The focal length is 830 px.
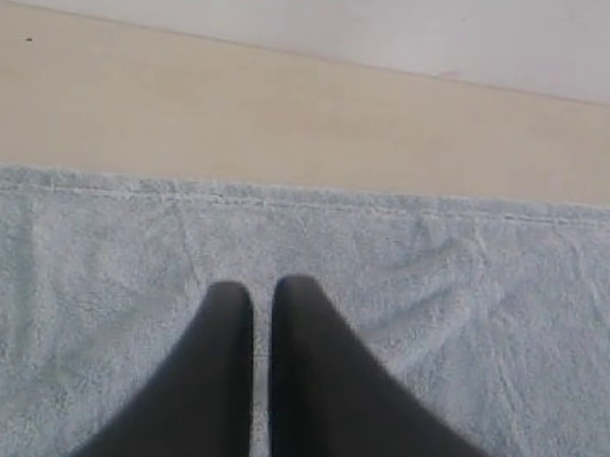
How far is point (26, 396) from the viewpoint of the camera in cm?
43.5

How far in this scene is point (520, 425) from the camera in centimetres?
52.9

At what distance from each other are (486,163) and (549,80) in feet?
0.514

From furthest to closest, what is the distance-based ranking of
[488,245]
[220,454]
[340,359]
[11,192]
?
1. [488,245]
2. [11,192]
3. [340,359]
4. [220,454]

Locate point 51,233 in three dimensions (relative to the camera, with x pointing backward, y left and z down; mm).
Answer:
(-515, 157, 3)

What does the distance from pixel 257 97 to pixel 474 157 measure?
19.0 cm

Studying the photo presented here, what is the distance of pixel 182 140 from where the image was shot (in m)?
0.616

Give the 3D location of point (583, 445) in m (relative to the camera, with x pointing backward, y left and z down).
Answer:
(-0.533, -0.167, 0.130)

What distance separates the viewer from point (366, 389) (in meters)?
0.086

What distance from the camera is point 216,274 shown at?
0.532 m

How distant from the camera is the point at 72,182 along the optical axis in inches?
21.56

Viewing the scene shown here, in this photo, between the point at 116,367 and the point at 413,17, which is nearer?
the point at 116,367

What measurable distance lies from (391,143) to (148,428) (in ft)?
2.053

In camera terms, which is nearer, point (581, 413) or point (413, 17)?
point (581, 413)

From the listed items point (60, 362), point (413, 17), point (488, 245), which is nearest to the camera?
point (60, 362)

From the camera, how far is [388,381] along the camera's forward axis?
0.087 metres

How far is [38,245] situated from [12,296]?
40mm

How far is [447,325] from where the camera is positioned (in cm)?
56.2

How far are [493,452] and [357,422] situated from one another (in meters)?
0.456

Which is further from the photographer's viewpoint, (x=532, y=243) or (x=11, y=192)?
(x=532, y=243)

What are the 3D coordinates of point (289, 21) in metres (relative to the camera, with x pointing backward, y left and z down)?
(-0.718, 0.013, -0.181)

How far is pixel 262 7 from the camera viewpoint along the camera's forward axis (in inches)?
27.72

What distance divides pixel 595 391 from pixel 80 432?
1.079 feet
